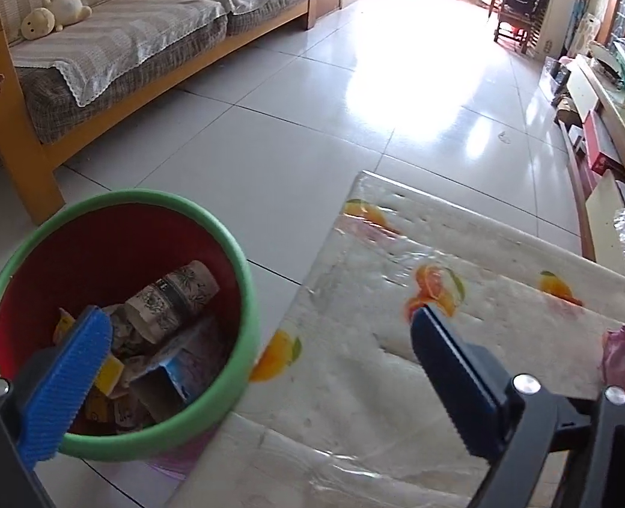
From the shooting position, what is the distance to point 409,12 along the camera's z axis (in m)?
2.470

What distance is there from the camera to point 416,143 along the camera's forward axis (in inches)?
48.76

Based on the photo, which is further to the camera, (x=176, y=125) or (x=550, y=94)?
(x=550, y=94)

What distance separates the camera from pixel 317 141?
3.840 ft

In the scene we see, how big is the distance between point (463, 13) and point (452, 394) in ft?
12.713

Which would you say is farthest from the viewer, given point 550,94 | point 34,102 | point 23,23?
point 550,94

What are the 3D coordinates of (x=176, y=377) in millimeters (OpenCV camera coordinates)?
(-93, 91, 242)

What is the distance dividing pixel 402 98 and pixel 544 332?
53.84 inches

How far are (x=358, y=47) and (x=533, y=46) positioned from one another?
1.668 m

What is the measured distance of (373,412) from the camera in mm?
255

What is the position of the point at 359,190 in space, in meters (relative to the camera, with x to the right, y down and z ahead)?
(0.052, -0.069, 0.399)

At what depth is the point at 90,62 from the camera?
2.328 feet

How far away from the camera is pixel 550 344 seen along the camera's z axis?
11.83 inches

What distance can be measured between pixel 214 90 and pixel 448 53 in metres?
1.505

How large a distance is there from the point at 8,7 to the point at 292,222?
1.222 meters

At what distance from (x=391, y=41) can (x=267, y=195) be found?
1568mm

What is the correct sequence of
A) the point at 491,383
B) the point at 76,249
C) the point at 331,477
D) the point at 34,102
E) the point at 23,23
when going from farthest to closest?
the point at 23,23, the point at 34,102, the point at 76,249, the point at 331,477, the point at 491,383

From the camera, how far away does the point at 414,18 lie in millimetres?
2359

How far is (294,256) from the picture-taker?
2.871ft

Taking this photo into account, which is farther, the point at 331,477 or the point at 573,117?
the point at 573,117

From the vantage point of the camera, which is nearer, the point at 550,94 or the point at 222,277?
the point at 222,277

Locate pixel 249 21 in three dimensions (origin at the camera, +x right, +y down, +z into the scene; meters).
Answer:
(-0.233, -0.931, 1.264)

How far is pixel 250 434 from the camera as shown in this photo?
23.4 cm
